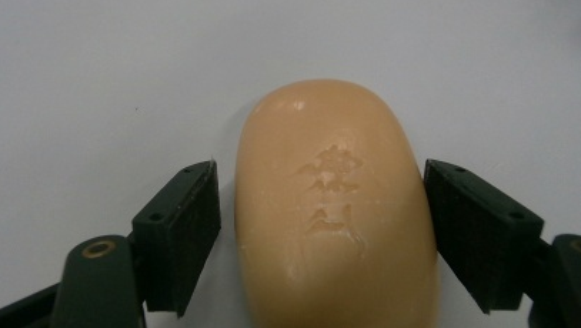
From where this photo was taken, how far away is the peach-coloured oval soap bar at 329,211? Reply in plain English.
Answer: Seen from the camera, the peach-coloured oval soap bar at 329,211 lies at a depth of 2.9 in.
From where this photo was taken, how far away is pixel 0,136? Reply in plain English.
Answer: Seen from the camera, pixel 0,136 lies at a depth of 4.7 in.
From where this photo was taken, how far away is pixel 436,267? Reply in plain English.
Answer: Seen from the camera, pixel 436,267 lies at a depth of 3.1 in.
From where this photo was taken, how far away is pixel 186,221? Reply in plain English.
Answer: Seen from the camera, pixel 186,221 lies at a depth of 2.8 in.
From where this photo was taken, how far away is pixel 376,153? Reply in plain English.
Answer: Seen from the camera, pixel 376,153 lies at a depth of 3.2 in.
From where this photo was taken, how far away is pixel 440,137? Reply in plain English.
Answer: Seen from the camera, pixel 440,137 lies at a depth of 4.8 in.
